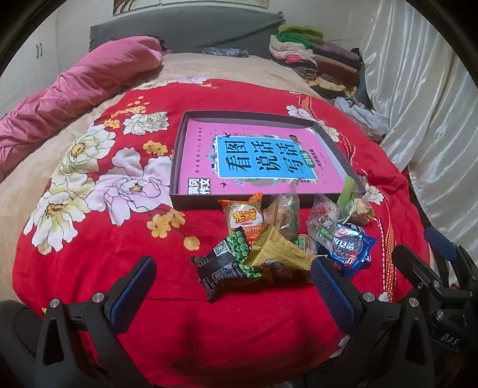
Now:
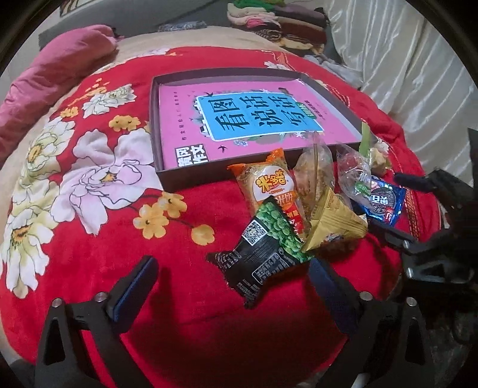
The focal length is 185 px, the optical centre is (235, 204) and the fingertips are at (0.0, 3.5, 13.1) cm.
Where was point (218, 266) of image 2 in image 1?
[195, 265]
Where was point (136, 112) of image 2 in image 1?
[165, 140]
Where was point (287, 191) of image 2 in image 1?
[255, 225]
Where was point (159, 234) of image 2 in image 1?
[162, 235]
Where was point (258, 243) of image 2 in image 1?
[221, 255]
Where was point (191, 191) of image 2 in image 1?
[191, 212]
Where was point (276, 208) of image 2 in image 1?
[242, 236]
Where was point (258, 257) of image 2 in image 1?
[218, 265]
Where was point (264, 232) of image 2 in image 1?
[227, 249]
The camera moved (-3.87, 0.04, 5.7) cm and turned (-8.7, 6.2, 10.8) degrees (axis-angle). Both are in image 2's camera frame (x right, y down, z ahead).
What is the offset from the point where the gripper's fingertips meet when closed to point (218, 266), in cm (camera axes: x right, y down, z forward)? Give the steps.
Same point in image 1: (195, 265)
Lens distortion: small
Corrected for the turn = (195, 265) rotated by (8.7, -6.2, -10.8) degrees = (185, 244)
Disparity in x = 185 - 218 = -33 px
Pixels from centre = 185 - 235 = -50 px
Depth = (focal length × move right - pixels from centre × move ahead) / disparity = (185 × (-3.87) - (-50) × 5.7) / (-33) = (-715.95 - (-285)) / (-33) = -430.95 / (-33) = 13.1 cm
Right of the camera ≈ -1.2 cm
Down from the camera ≈ 4.6 cm
From the fingertips = (right, down, depth) - fingertips = (-1.2, 4.6, 13.1) - (0.0, 3.5, 13.1) = (-1.2, 1.1, 0.0) cm
Between the fingers? maybe
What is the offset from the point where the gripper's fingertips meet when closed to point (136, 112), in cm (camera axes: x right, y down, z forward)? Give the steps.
Same point in image 1: (165, 140)
Lens distortion: too large to triangulate
Depth ≈ 20.2 cm
Right of the camera ≈ -13.5 cm
Down from the camera ≈ -12.5 cm
From the fingertips = (right, down, depth) - fingertips = (-13.5, -12.5, 20.2) - (0.0, 3.5, 13.1) = (-13.5, -16.0, 7.1) cm
Between the fingers? no
